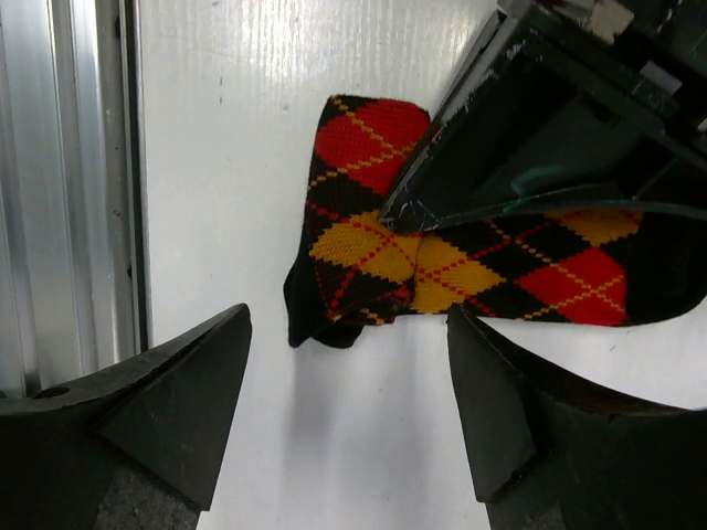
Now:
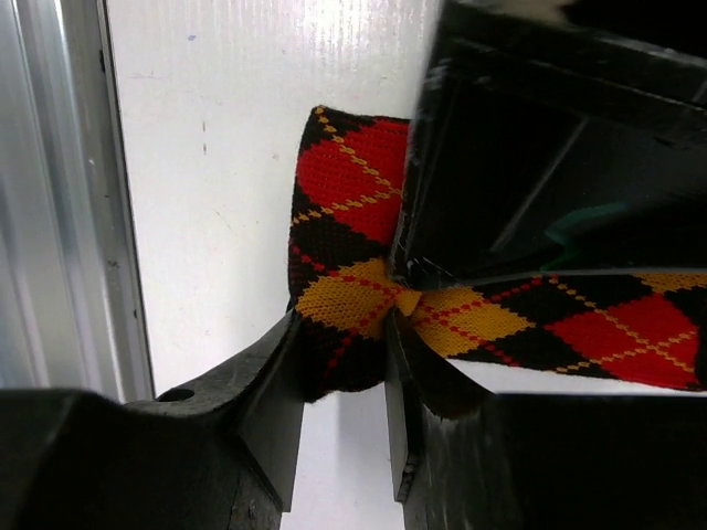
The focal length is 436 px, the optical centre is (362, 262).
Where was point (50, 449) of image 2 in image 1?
on the gripper
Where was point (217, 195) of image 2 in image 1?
[229, 143]
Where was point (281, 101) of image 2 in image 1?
[292, 60]
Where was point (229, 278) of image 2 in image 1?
[236, 221]
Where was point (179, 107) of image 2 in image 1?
[199, 64]
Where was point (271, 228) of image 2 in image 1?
[278, 172]
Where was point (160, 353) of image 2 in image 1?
[161, 300]
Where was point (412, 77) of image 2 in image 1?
[402, 45]
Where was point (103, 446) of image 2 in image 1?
on the gripper
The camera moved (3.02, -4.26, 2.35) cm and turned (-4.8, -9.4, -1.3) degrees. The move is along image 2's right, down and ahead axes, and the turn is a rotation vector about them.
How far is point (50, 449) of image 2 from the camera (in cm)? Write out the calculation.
In image 1: it moves with the camera, so can't triangulate
Estimated depth ~ 3.2 cm
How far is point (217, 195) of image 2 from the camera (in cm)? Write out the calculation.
In image 1: (229, 143)
Lens distortion: small
Corrected for the turn = (229, 143) rotated by (4.8, 9.4, 1.3) degrees = (305, 105)
Disparity in y = 105 - 195 = -90 px
Pixels from centre = 105 - 262 = -157 px
Depth = (focal length * move down - pixels from centre * move ahead) / disparity = (436 * (-4.26) - (-157) * 2.35) / (-90) = (-1857.36 - (-368.95)) / (-90) = -1488.41 / (-90) = 16.5 cm
